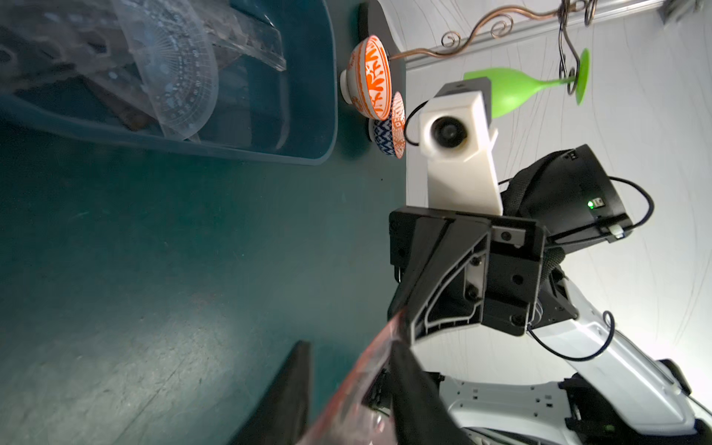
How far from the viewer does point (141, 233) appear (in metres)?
0.169

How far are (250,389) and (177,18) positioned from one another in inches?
11.98

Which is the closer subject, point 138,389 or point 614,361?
point 138,389

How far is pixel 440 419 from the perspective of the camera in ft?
0.196

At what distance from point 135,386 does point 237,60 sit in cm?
25.0

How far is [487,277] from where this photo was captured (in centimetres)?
16.6

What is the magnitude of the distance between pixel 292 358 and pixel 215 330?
172 mm

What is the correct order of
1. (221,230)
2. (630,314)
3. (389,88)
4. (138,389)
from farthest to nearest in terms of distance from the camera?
1. (630,314)
2. (389,88)
3. (221,230)
4. (138,389)

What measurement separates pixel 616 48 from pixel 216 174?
35.17 inches

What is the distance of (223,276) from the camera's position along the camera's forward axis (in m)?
0.222

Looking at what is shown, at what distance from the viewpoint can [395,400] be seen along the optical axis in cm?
7.3

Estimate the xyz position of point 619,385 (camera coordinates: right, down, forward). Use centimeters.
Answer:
(27.4, 16.3, 25.6)

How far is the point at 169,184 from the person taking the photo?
18.3 centimetres

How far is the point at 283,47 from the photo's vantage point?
10.42 inches

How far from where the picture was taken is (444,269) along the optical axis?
141 mm

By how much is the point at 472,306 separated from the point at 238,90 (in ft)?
0.825

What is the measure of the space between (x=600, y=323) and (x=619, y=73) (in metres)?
0.666

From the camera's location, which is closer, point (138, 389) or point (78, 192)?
point (78, 192)

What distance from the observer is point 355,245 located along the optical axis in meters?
0.453

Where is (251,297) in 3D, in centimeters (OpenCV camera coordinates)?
(-10.1, 7.6, 25.0)

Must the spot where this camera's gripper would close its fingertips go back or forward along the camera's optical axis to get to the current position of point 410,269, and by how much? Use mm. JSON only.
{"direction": "forward", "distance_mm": 53}

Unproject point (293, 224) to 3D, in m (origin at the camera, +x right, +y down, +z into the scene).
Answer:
(-0.072, 0.009, 0.303)

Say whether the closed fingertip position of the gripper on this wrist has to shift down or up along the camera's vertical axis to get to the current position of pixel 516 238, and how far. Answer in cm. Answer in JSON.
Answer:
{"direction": "up", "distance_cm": 3.7}

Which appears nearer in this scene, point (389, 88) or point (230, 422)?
point (230, 422)

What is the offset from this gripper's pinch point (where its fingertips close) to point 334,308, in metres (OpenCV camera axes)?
(-0.028, 0.085, 0.296)

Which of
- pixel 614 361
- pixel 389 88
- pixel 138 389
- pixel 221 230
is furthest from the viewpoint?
pixel 389 88

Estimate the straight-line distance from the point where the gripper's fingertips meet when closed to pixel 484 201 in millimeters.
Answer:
120
